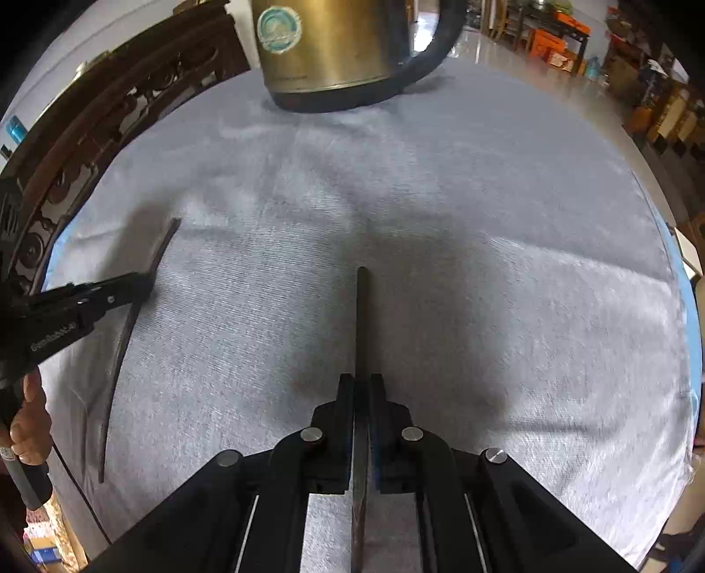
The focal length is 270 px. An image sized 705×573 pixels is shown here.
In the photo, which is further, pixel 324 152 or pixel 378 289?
pixel 324 152

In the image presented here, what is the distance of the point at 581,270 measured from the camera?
11.8 centimetres

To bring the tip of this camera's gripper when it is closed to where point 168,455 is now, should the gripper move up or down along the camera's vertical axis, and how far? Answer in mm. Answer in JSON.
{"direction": "down", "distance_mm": 44}

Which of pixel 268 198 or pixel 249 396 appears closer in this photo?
pixel 249 396

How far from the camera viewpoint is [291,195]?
15.2cm

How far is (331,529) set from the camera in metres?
0.09

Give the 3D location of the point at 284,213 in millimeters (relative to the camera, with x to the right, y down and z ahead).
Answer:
(-43, -57, 147)

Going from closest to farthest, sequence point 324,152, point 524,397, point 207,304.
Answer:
point 524,397
point 207,304
point 324,152

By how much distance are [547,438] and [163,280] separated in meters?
0.24

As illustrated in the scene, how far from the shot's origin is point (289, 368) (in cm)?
11.9

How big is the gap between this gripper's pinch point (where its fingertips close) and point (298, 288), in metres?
0.06

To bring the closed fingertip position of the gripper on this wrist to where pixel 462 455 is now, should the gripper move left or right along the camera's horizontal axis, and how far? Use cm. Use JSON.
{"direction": "right", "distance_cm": 2.9}

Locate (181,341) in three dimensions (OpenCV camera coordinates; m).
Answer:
(-0.099, 0.017, 0.129)

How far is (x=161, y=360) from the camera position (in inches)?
4.98

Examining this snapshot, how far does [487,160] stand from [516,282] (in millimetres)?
93

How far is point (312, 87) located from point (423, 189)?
0.485ft

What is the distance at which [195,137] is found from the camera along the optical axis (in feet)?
0.67

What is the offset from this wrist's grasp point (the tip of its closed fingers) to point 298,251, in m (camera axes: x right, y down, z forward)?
(-0.032, -0.067, 0.008)

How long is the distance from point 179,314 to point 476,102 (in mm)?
292

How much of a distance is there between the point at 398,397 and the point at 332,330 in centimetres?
4.1

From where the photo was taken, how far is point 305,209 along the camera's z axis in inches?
5.77

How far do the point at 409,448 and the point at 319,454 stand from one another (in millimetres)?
25

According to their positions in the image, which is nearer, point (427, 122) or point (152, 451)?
point (152, 451)

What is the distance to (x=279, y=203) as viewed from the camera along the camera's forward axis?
15.1 centimetres

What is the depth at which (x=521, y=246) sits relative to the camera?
12.6 centimetres

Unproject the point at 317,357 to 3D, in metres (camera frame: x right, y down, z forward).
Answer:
(-0.018, 0.021, 0.119)

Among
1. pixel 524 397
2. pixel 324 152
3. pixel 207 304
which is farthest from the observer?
pixel 324 152
